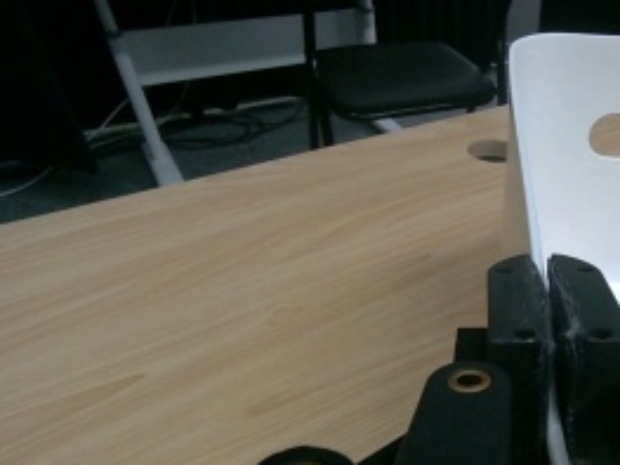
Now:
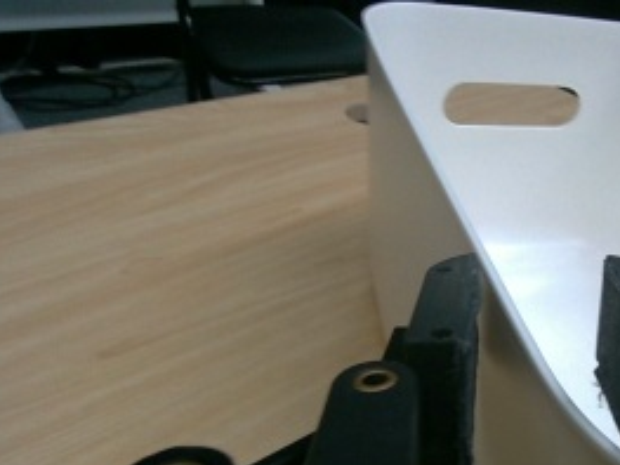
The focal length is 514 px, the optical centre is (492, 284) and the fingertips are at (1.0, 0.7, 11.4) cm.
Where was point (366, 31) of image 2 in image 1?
[508, 63]
